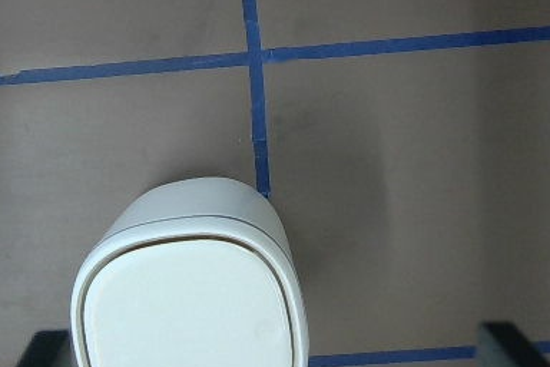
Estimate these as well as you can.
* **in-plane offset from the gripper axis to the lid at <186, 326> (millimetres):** left by 31 and down by 84
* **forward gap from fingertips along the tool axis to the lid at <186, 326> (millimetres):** 197
